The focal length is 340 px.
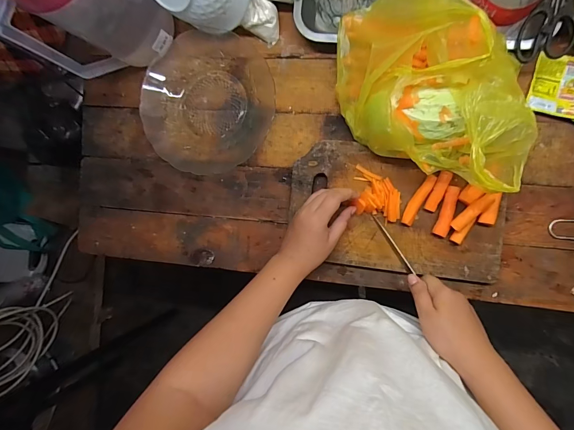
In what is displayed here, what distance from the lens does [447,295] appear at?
404 mm

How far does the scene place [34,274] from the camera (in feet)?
4.064

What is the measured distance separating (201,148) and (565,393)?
142.2 centimetres

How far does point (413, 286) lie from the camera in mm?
425

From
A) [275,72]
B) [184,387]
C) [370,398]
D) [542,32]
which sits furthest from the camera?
[275,72]

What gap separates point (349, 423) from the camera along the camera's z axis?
211 millimetres

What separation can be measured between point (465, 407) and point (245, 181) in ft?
1.348

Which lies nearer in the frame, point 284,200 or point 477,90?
point 477,90

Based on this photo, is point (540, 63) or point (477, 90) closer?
point (477, 90)

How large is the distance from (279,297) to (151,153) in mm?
323

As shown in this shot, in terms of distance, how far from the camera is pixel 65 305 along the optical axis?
3.856ft

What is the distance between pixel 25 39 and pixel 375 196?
47.2 cm

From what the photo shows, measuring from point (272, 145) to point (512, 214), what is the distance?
364 mm

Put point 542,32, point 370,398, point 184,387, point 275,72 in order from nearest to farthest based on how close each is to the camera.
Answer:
point 370,398
point 184,387
point 542,32
point 275,72

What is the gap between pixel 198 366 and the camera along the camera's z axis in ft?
1.135

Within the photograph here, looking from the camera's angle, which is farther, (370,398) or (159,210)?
(159,210)

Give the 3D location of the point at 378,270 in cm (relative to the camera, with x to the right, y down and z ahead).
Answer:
(13.5, 8.1, 49.0)

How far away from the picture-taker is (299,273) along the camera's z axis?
17.61 inches

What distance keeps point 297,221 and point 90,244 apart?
0.380 metres

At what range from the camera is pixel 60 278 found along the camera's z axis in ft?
3.818

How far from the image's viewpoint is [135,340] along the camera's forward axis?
4.240 feet

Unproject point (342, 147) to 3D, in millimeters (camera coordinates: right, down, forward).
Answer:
(82, -100, 499)

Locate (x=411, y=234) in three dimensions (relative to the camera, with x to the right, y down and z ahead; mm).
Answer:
(179, 27, 479)
